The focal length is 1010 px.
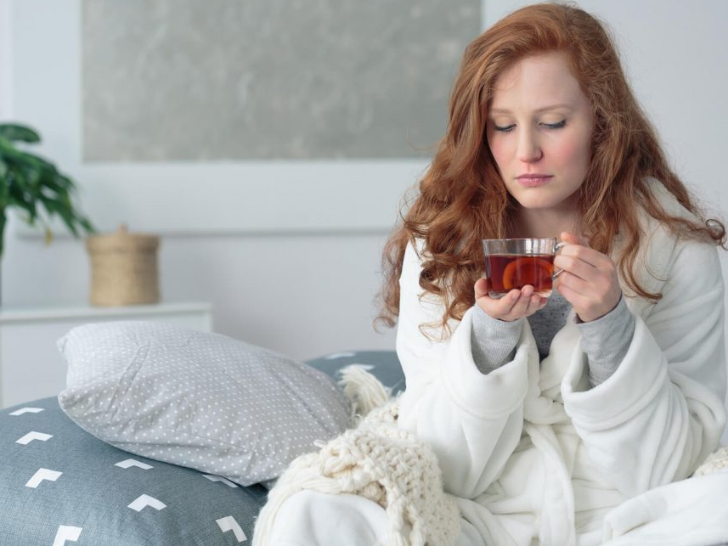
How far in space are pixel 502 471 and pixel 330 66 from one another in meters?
2.24

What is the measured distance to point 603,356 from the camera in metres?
1.38

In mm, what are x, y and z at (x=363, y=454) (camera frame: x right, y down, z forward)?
(-1, 230, 1283)

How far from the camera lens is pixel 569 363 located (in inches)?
58.3

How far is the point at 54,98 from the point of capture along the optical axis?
3311 millimetres

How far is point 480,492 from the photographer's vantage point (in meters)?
1.50

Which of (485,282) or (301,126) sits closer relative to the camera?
(485,282)

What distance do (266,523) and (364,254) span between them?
2.36 metres

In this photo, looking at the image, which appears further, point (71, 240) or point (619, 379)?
point (71, 240)

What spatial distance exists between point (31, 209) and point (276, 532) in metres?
2.05

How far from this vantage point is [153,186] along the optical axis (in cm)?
339

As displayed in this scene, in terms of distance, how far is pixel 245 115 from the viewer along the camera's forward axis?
11.3 ft

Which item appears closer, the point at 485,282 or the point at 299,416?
the point at 485,282

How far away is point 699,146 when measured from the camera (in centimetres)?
372

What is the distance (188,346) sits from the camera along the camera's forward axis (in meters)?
1.76

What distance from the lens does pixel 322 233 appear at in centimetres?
355

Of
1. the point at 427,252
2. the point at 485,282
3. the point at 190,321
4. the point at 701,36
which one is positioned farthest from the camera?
the point at 701,36

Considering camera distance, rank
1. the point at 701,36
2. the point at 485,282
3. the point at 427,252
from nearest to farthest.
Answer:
the point at 485,282, the point at 427,252, the point at 701,36

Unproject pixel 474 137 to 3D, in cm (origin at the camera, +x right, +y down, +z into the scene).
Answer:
(17, -21, 156)

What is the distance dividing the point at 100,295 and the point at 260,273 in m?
0.62

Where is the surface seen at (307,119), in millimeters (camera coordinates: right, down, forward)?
(-196, -530, 3487)

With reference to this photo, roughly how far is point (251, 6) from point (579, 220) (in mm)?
2108

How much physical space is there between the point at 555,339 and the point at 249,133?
7.01 ft
